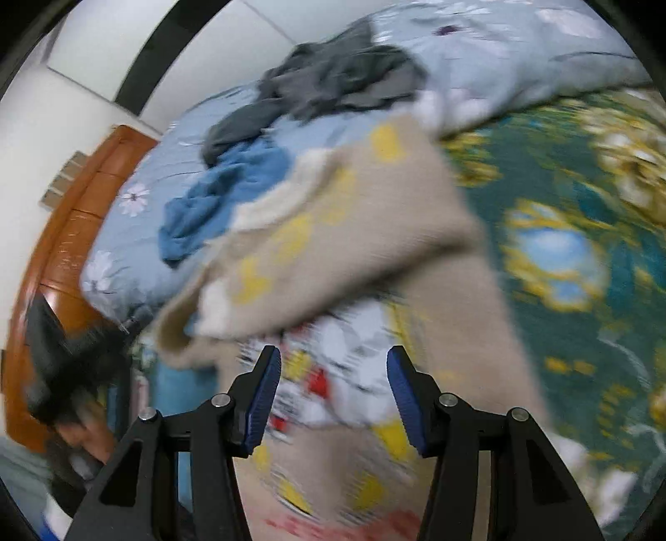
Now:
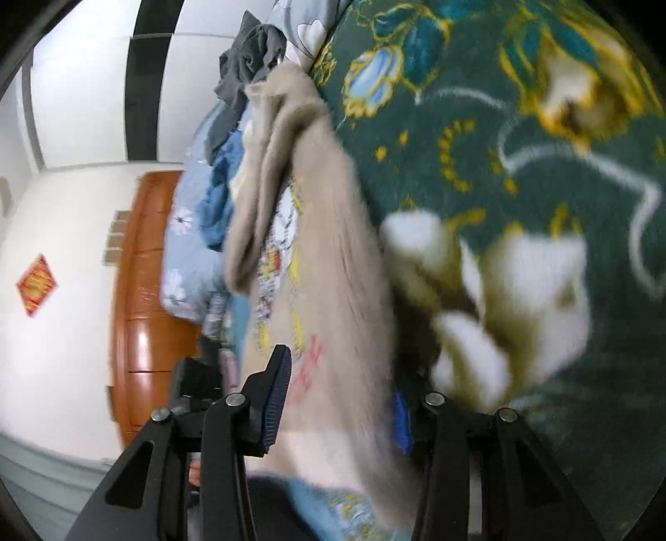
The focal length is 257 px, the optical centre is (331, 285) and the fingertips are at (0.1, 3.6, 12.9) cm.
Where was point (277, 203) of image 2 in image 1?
[340, 305]
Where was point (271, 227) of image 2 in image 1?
[311, 326]
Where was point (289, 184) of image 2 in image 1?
[384, 300]
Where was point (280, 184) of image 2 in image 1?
[364, 287]
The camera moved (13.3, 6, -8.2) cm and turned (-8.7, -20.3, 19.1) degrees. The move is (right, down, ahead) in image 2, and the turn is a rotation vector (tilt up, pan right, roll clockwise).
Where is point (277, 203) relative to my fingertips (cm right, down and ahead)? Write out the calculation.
Same point in image 1: (340, 305)
Lens distortion: small
Without the rotation = (340, 305) rotated by (8.7, 20.3, -19.1) degrees = (435, 246)
Parallax in x = 435 - 277 = 158 px
Pixels from centre = 435 - 331 = 104 px
Depth = (focal length × move right - pixels from centre × move ahead) / parallax = (257 × 13.3 - 104 × (-8.2)) / 158 = (3418.1 - (-852.8)) / 158 = 4270.9 / 158 = 27.0 cm
Right of the camera ≈ -6.1 cm
Down from the camera ≈ -9.0 cm
From the fingertips = (right, down, depth) - fingertips = (-6.1, -9.0, 27.0) - (0.1, 3.6, 12.9) = (-6.2, -12.6, 14.1) cm
If I closed now, would that point be between the fingertips? no
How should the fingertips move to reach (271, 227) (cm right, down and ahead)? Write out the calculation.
Same point in image 1: (311, 326)
Lens distortion: small
Without the rotation = (311, 326) rotated by (8.7, 20.3, -19.1) degrees = (411, 277)
Parallax in x = 411 - 271 = 140 px
Pixels from centre = 411 - 331 = 80 px
Depth = (focal length × move right - pixels from centre × move ahead) / parallax = (257 × 13.3 - 80 × (-8.2)) / 140 = (3418.1 - (-656)) / 140 = 4074.1 / 140 = 29.1 cm
Right of the camera ≈ -7.1 cm
Down from the camera ≈ -6.8 cm
From the fingertips = (right, down, depth) - fingertips = (-7.1, -6.8, 29.1) - (0.1, 3.6, 12.9) = (-7.2, -10.4, 16.2) cm
If I closed now, would that point be between the fingertips? no
